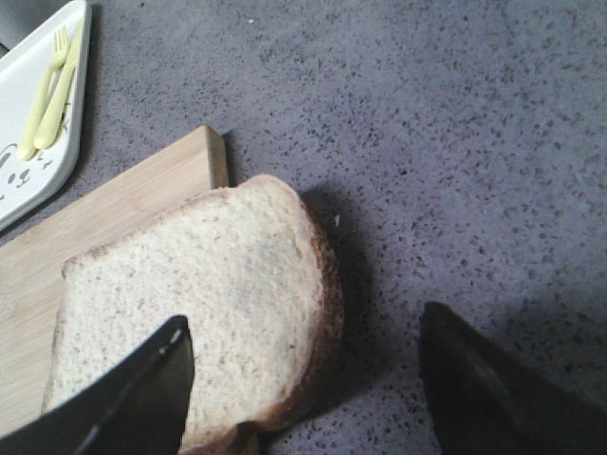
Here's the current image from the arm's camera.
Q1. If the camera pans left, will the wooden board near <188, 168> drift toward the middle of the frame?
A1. yes

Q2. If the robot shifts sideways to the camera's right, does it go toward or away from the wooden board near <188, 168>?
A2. away from

